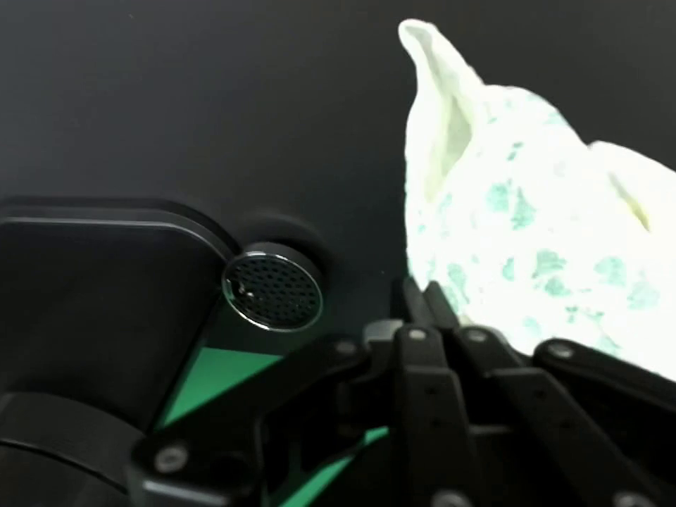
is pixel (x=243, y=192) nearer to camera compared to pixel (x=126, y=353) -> No.
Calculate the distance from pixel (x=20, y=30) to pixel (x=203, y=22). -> The distance is about 14.3 centimeters.
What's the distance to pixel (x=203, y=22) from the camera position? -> That's 34.5 centimeters.
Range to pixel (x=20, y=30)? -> It's about 37.1 centimeters away.
